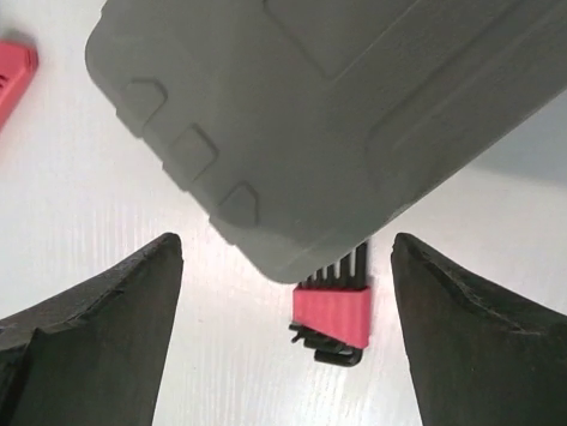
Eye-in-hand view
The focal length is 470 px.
Taking depth into account, the point at (178, 197) and the case seen at (300, 106) are 4 inches apart.
Looking at the case seen at (300, 106) and the point at (555, 210), the camera sits closer to the case seen at (300, 106).
Of the point at (255, 249) and the point at (375, 329), the one farther from the camera is the point at (375, 329).
The z-distance from the camera to the point at (387, 419) is 9 inches.
The segment joining the point at (387, 419) and the point at (127, 231) has a length of 6 inches.
